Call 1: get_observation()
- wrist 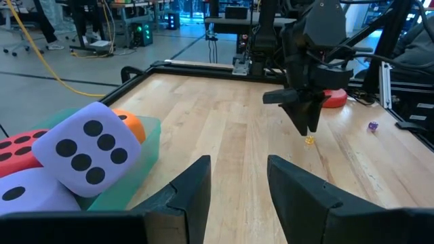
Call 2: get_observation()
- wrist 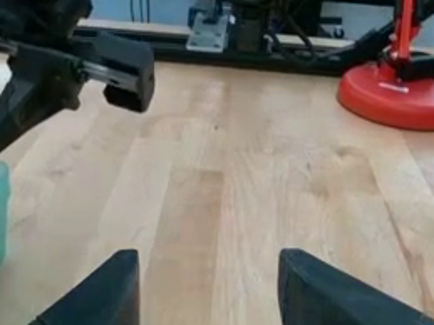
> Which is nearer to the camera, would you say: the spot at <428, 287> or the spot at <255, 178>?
spot at <428, 287>
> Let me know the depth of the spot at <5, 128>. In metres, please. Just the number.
0.304
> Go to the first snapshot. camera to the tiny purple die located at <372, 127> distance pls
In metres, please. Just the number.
0.499
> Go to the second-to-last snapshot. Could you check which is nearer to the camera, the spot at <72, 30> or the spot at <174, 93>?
spot at <174, 93>
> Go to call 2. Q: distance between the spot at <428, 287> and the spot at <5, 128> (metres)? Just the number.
0.302
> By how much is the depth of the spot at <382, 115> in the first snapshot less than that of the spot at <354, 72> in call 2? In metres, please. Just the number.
0.127
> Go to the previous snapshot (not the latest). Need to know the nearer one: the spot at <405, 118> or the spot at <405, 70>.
spot at <405, 118>
